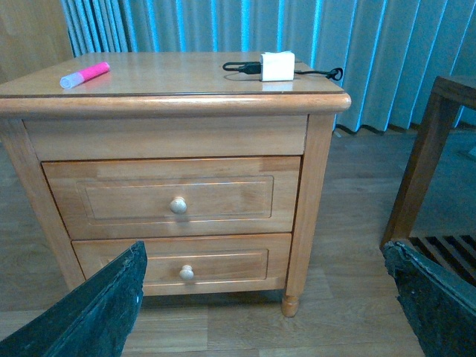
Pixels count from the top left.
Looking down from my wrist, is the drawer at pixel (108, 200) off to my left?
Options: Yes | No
Yes
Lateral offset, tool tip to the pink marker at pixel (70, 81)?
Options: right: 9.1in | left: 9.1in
left: 9.1in
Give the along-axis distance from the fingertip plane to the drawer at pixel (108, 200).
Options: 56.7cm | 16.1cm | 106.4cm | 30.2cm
30.2cm
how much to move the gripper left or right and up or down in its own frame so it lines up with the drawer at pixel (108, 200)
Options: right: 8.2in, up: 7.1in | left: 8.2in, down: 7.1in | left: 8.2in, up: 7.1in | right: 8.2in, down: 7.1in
left: 8.2in, down: 7.1in
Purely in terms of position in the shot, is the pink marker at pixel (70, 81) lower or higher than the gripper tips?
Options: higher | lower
higher
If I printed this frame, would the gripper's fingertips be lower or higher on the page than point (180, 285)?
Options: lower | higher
higher
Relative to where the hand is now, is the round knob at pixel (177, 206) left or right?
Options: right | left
left
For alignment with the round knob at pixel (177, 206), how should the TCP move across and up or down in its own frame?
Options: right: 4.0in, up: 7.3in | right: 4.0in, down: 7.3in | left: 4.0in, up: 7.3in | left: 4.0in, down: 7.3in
left: 4.0in, down: 7.3in
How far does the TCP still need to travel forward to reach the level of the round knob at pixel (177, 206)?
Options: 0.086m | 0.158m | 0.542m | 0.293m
0.293m
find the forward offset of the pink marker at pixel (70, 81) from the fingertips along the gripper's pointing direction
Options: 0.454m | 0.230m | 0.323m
0.323m
